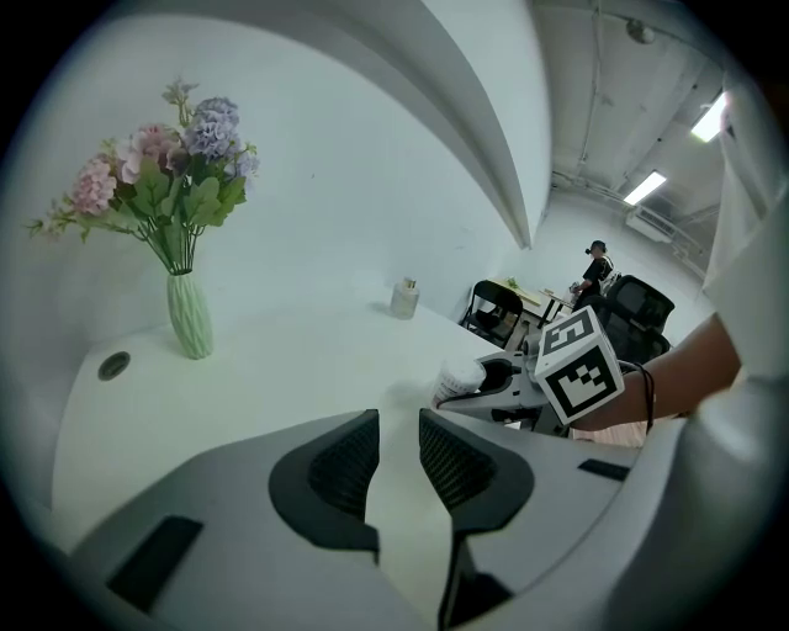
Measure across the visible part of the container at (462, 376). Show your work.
Actual size ≈ 6.7 cm
Edge pixels: (434, 385), (483, 367)
Apparent size = √((483 - 434)² + (385 - 367)²) = 52 px
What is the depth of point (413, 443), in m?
0.199
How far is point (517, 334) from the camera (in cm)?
264.5
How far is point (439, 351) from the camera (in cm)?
38.6
